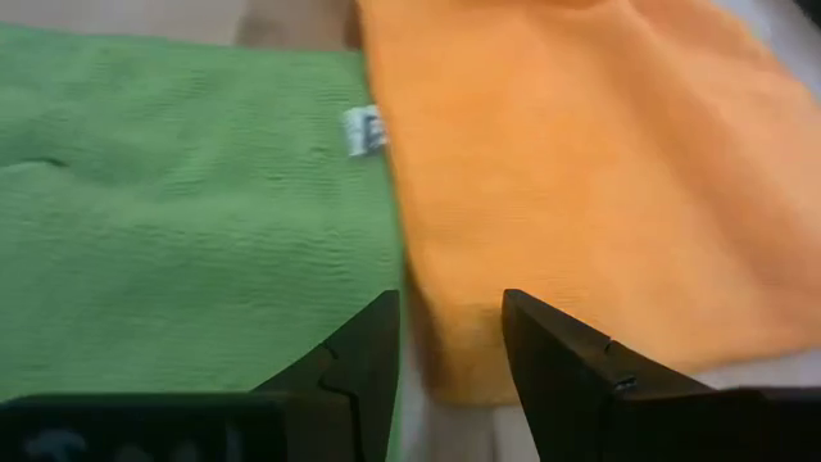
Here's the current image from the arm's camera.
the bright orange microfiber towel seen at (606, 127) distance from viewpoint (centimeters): 18.2
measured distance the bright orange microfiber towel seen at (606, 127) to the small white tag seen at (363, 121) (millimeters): 107
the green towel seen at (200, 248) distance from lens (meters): 0.118
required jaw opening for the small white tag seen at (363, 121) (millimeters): 14
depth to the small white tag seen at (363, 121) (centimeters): 15.4
